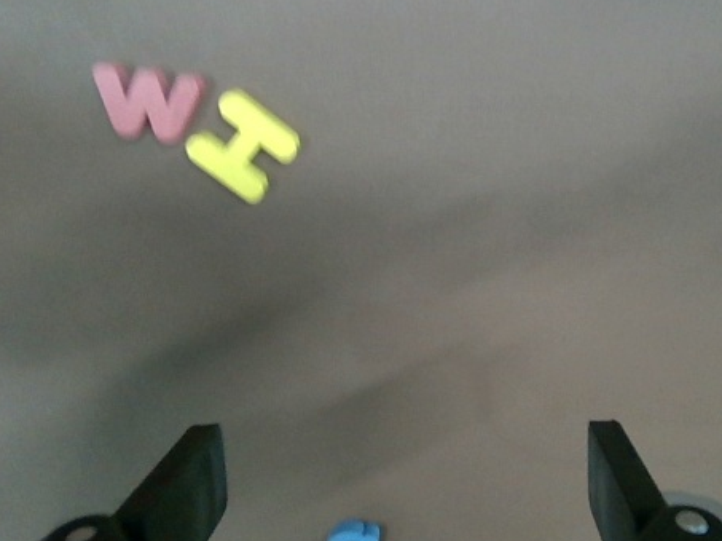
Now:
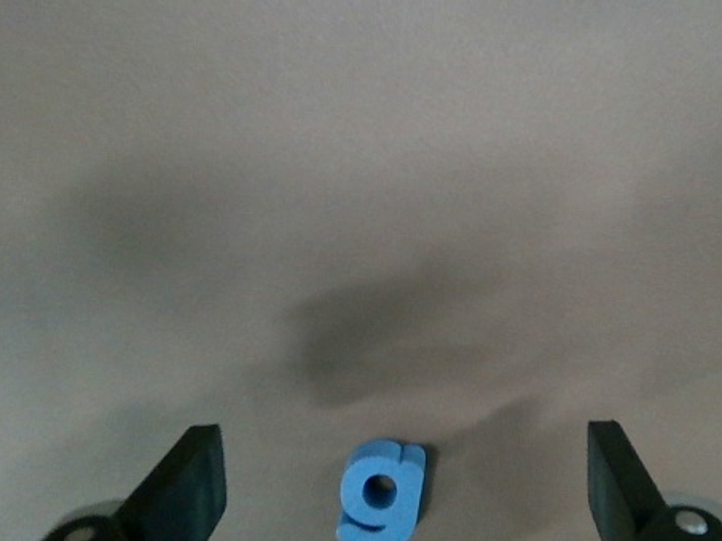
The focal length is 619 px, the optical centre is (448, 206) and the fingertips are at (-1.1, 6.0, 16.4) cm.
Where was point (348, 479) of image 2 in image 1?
out of view
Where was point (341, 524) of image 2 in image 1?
out of view
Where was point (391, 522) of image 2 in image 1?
out of view
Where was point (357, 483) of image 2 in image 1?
out of view
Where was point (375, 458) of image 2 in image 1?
[346, 534]
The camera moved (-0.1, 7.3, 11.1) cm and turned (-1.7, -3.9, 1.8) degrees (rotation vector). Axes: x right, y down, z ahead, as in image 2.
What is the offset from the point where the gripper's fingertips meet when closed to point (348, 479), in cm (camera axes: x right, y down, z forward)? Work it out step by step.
Match in image 1: out of view, so can't triangulate
Depth ≈ 17.5 cm
Right of the camera = (x - centre x) · depth / focal length = (348 - 448) · 17.5 / 619 = -2.8 cm
Down from the camera = (y - centre y) · depth / focal length = (479 - 206) · 17.5 / 619 = 7.7 cm
Offset = (right, down, depth) - fingertips = (-2.8, 7.7, 17.5) - (-1.1, 6.0, 16.4) = (-1.7, 1.7, 1.1) cm
Between the fingers? no
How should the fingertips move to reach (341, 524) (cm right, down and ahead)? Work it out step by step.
Match in image 1: out of view, so can't triangulate
Depth ≈ 17.9 cm
Right of the camera = (x - centre x) · depth / focal length = (341 - 448) · 17.9 / 619 = -3.1 cm
Down from the camera = (y - centre y) · depth / focal length = (524 - 206) · 17.9 / 619 = 9.2 cm
Offset = (right, down, depth) - fingertips = (-3.1, 9.2, 17.9) - (-1.1, 6.0, 16.4) = (-2.0, 3.2, 1.5) cm
Between the fingers? no
